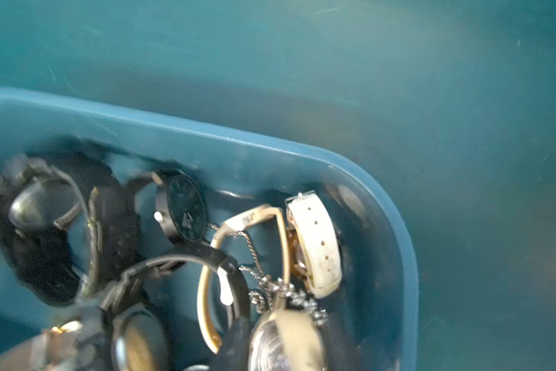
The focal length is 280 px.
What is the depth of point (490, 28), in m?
0.21
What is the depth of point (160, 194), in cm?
14.4
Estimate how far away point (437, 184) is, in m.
0.18
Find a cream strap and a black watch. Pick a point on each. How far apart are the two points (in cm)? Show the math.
Cream strap: at (262, 213), depth ≈ 15.1 cm
Black watch: at (45, 189), depth ≈ 15.1 cm
Difference across the image ≈ 11.8 cm
Depth difference = 15.1 − 15.1 = 0.0 cm
Distance = √(difference across the image² + depth difference²) = √(11.8² + 0.0²) = 11.8 cm
